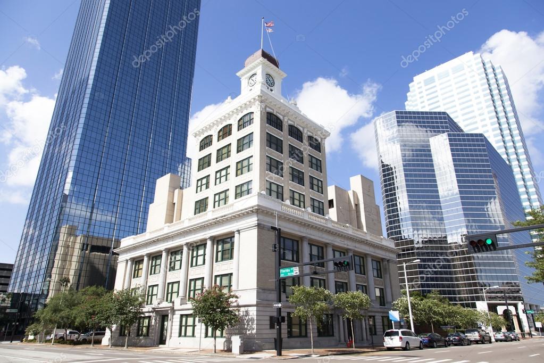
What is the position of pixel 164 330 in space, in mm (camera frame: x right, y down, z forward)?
(-12099, 16741, 41312)

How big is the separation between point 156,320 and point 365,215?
32.0 metres

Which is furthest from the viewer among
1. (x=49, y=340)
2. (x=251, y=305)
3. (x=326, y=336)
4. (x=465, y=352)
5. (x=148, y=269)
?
(x=49, y=340)

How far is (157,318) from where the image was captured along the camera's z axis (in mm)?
41844

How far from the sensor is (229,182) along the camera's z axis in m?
45.6

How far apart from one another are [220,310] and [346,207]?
2840 centimetres

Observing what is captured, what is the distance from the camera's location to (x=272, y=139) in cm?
4656

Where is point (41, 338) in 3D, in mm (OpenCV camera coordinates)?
(-34451, 23457, 54750)

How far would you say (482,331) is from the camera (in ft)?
160

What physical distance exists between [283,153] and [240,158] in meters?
5.73

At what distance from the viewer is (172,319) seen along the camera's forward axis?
39.8 m

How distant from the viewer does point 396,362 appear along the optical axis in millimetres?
19641

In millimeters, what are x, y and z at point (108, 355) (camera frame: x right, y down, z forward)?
(-11924, 12641, 26703)

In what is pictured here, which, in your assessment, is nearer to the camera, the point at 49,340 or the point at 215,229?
the point at 215,229

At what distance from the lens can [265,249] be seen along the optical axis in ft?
118

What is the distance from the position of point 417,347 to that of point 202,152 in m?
35.4

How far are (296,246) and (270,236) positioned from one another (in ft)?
15.7

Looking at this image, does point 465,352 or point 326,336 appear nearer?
point 465,352

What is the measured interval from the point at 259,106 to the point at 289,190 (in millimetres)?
11247

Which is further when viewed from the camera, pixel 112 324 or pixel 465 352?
pixel 112 324

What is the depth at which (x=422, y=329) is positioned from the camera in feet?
181

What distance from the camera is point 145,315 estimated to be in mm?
43656

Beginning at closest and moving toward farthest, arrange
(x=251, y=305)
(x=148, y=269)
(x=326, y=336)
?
(x=251, y=305)
(x=326, y=336)
(x=148, y=269)
